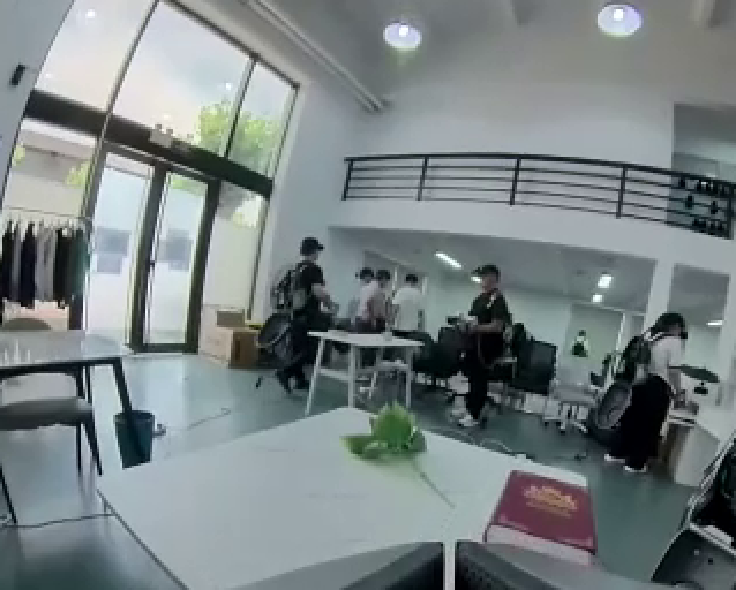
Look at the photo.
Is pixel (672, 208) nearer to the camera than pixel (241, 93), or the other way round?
pixel (672, 208)
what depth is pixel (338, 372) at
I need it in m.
3.08
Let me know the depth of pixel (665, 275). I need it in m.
3.67
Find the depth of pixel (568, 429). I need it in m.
3.62
